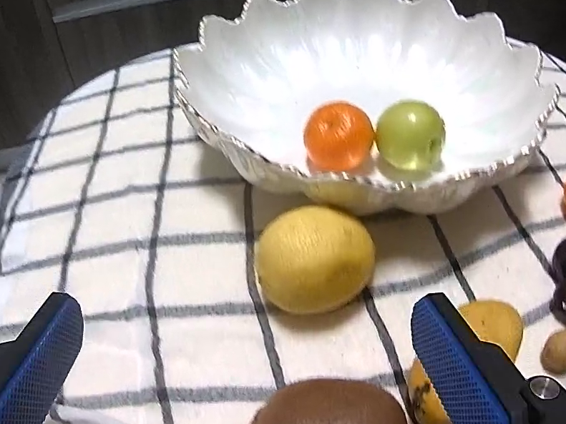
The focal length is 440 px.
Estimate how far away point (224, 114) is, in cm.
33.2
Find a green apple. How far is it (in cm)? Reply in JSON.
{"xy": [410, 134], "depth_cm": 26.7}
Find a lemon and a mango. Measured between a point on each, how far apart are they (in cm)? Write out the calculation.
Lemon: at (314, 259), depth ≈ 19.8 cm
Mango: at (496, 327), depth ≈ 17.3 cm
Difference in the image plane ≈ 9.1 cm
Depth difference = 19.8 − 17.3 = 2.5 cm
Total distance = √(difference in the image plane² + depth difference²) = √(9.1² + 2.5²) = 9.4 cm
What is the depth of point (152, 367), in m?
0.210
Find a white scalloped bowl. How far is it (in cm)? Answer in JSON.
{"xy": [504, 77], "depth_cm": 31.3}
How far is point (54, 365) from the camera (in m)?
0.090
